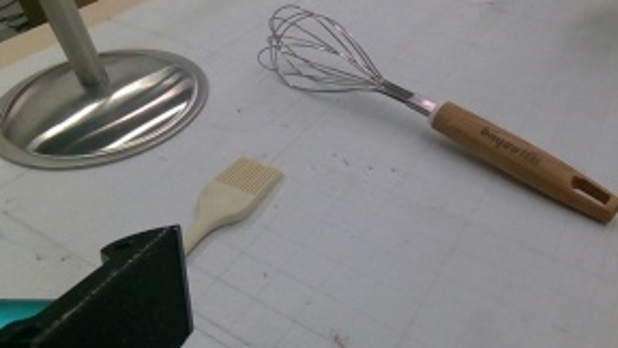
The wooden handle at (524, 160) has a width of 2.0 cm.
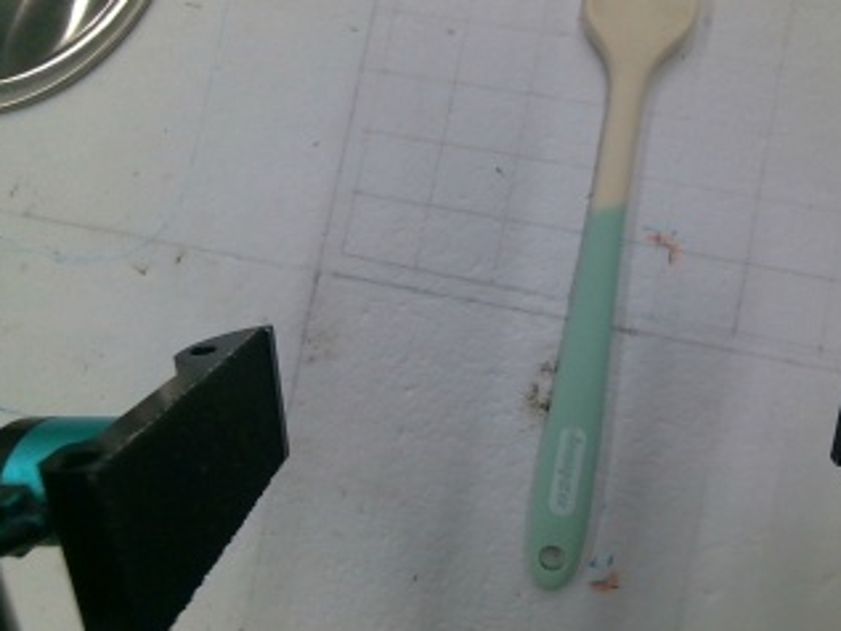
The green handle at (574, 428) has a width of 1.4 cm.
